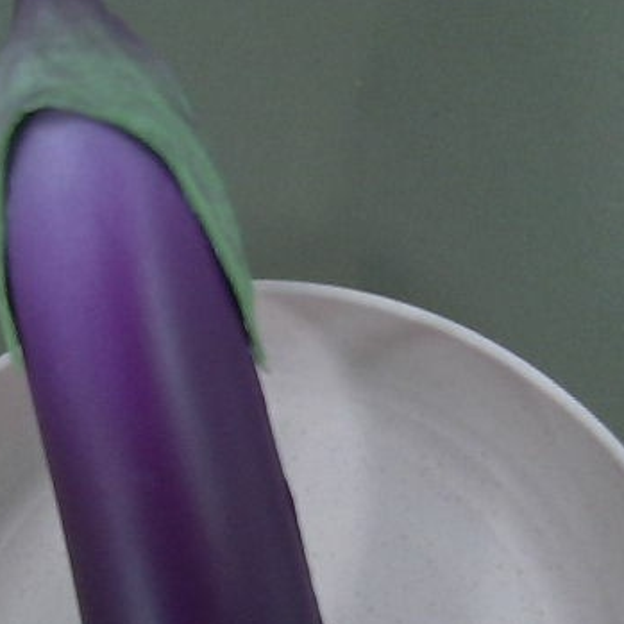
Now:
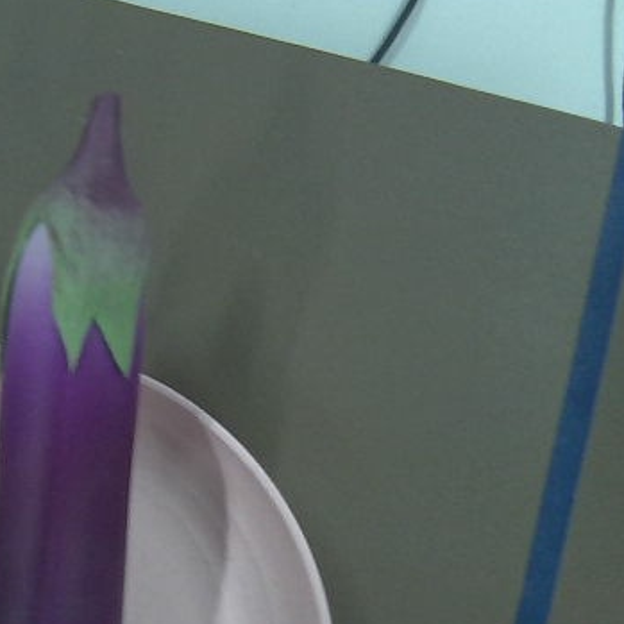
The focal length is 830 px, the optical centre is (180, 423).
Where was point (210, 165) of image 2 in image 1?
[490, 15]
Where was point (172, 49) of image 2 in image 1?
out of view
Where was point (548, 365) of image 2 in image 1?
out of view
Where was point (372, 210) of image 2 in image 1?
out of view
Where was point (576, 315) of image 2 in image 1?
out of view
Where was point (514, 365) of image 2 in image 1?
out of view
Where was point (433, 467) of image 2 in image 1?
out of view
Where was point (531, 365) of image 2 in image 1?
out of view
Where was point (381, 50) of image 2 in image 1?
out of view
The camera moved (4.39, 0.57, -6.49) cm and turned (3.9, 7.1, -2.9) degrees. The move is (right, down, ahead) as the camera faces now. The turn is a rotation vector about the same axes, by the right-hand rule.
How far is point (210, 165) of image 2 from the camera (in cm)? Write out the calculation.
Same point in image 1: (490, 15)
Lens distortion: small
Without the rotation = (490, 15) rotated by (-3.9, -7.1, 2.9) degrees = (388, 109)
Parallax in x = 388 − 210 = 178 px
Pixels from centre = 388 − 180 = 208 px
Depth = (focal length × move right − pixels from centre × move ahead) / parallax = (830 × 4.39 − 208 × (-6.49)) / 178 = (3643.7 − (-1349.92)) / 178 = 4993.62 / 178 = 28.1 cm
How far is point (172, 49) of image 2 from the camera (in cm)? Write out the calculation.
Same point in image 1: out of view, so can't triangulate
Estimated depth ≈ 28.3 cm
